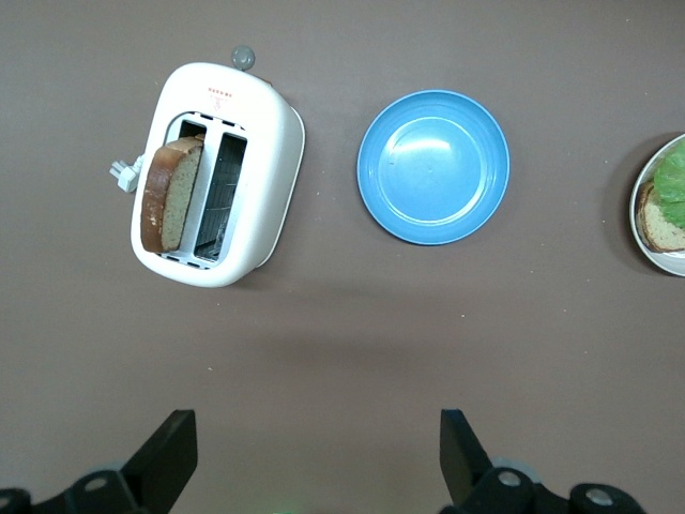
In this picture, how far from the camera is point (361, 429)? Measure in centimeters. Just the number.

63

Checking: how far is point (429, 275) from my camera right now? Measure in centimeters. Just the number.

59

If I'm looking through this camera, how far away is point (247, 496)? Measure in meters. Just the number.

0.65

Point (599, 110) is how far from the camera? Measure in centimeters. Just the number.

55

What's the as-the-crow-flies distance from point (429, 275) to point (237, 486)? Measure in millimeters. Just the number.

448

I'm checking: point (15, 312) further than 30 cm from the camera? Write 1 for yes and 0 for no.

1

